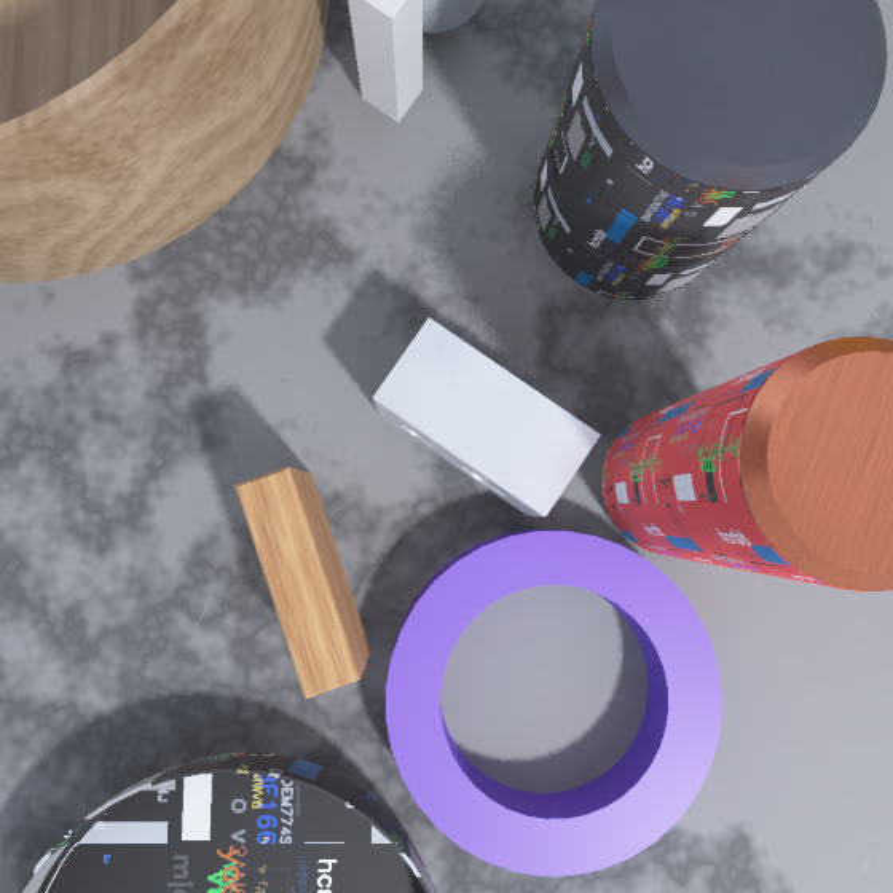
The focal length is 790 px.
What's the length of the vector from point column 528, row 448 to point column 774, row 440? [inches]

4.0 inches.

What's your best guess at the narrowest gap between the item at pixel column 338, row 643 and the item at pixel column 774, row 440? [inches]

3.8 inches.

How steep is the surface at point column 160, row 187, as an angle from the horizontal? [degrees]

87°.

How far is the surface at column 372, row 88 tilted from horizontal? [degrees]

90°.

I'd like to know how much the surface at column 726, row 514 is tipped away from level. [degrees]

90°.

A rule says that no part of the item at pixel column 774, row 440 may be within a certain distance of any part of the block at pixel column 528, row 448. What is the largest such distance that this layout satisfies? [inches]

0.4 inches.

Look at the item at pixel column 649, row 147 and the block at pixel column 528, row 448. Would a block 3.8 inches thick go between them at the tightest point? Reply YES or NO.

NO.

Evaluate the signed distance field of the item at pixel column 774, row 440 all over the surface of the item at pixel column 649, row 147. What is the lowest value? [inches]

1.6 inches.

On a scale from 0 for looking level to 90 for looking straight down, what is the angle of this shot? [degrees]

85°.

